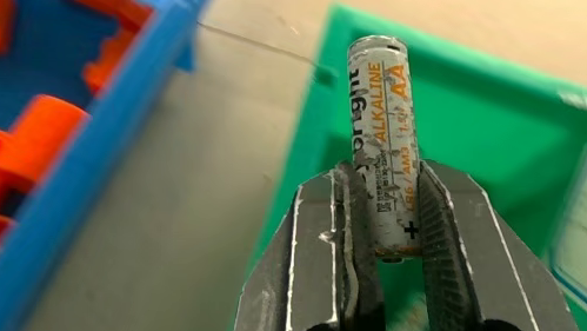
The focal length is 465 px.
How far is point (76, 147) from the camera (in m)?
0.142
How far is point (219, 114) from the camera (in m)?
0.220
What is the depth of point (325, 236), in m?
0.067
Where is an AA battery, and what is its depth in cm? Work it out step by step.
Pixel: (382, 138)
Endpoints: (372, 35), (397, 261)
Size in the image = sqrt((397 - 372)^2 + (261 - 35)^2) = 227 px
True size ≈ 4.9 cm
Depth = focal length * true size / size in the image = 465 * 4.9 / 227 = 10.0 cm
